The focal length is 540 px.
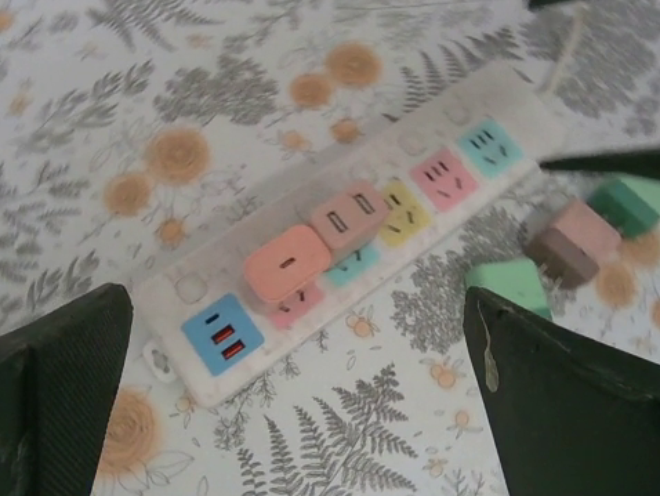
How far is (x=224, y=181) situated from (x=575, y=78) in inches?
11.38

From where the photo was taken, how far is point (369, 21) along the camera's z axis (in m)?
0.41

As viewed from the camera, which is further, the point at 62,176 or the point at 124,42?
the point at 124,42

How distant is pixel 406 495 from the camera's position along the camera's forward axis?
317 millimetres

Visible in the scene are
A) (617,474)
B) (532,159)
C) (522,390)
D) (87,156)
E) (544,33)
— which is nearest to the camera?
(617,474)

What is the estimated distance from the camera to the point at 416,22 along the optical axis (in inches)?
16.62

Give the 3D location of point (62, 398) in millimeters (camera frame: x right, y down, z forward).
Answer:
(-54, 30, 105)

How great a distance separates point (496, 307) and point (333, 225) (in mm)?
157

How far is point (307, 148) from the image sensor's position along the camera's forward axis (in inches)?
14.61

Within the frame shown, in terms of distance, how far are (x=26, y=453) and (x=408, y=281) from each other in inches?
11.17

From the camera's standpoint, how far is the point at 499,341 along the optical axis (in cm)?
12.5

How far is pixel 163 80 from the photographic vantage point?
36.6 cm

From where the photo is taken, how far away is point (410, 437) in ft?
1.07

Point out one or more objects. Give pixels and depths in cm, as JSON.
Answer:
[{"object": "salmon plug", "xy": [285, 265], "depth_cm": 26.8}, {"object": "brownish-pink plug", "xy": [347, 217], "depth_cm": 27.9}, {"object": "white socket strip", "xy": [199, 364], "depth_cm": 28.7}]

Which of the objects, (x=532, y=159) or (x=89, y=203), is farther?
(x=532, y=159)

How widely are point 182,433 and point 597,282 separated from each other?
0.29 m

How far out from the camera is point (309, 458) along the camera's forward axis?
313mm

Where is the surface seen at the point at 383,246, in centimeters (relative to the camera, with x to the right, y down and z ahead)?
(3.1, -0.1, 32.7)
